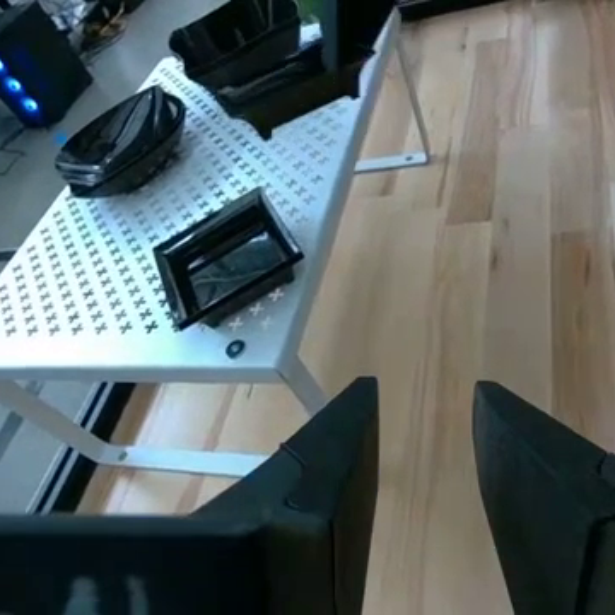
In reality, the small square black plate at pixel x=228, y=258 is 0.064 m wide.
